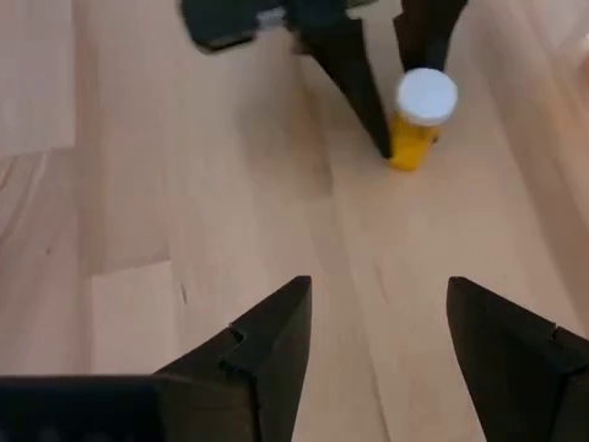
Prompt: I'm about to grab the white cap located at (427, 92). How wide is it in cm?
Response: Approximately 3.0 centimetres.

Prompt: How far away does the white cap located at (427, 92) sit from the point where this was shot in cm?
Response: Approximately 19.2 centimetres.

